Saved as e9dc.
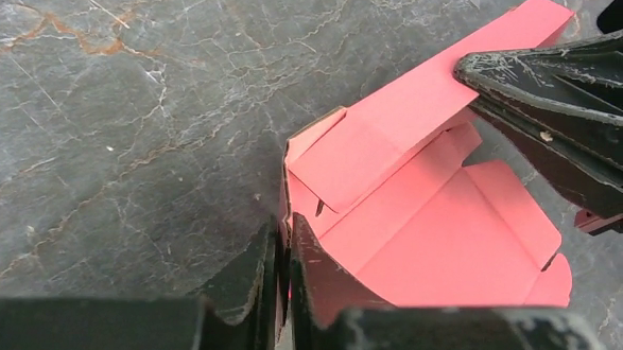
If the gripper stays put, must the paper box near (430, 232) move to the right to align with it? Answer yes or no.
No
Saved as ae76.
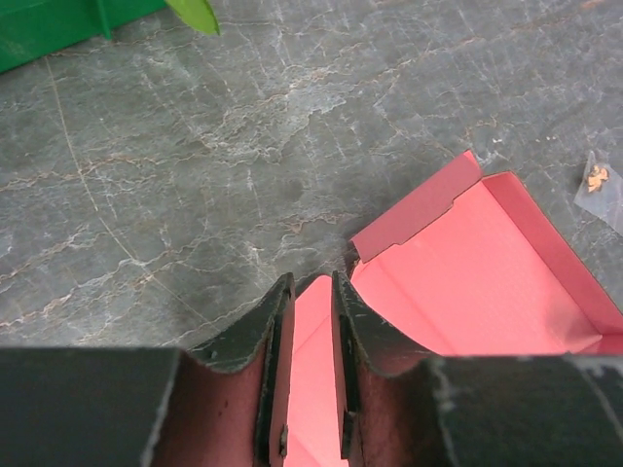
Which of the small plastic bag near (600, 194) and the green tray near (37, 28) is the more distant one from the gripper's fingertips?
small plastic bag
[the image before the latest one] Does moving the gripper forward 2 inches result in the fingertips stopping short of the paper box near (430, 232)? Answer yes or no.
No
